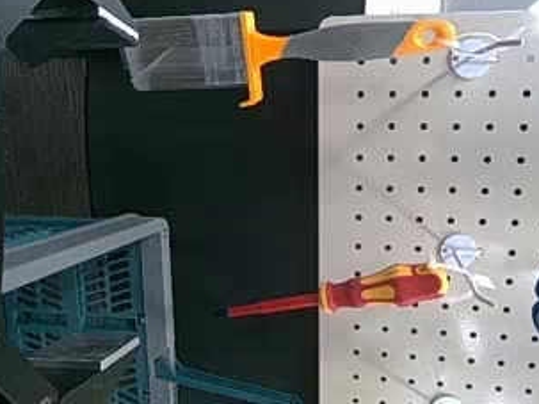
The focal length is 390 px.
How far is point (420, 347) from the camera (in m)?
0.39
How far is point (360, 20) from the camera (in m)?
0.34
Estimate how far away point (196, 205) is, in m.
0.41
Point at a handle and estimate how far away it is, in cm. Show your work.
Location: (404, 283)
Edges: (319, 292), (446, 280)
Apparent span = sqrt((446 - 319)^2 + (292 - 280)^2) = 128 px
True span: about 10.0 cm
Depth = focal length * true span / apparent span = 390 * 10.0 / 128 = 30.5 cm
